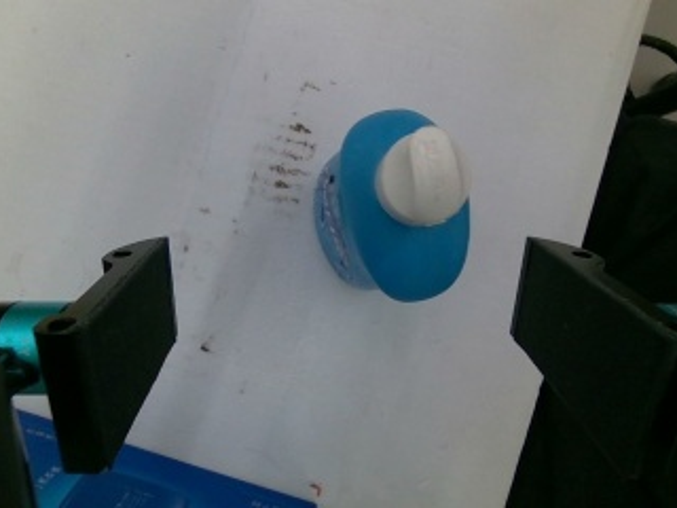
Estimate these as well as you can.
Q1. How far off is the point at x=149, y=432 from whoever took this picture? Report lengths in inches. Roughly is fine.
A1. Roughly 13 inches.

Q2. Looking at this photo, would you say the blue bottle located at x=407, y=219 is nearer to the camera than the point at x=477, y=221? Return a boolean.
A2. True

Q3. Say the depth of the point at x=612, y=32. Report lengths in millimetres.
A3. Estimated at 382 millimetres.

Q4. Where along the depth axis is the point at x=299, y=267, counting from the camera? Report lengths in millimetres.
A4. 349 millimetres or so.

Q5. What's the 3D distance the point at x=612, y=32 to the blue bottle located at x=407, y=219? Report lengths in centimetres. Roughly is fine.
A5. approx 33 centimetres

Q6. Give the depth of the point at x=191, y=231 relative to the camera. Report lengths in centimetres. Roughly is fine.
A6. The camera is 34 centimetres from the point at x=191, y=231.

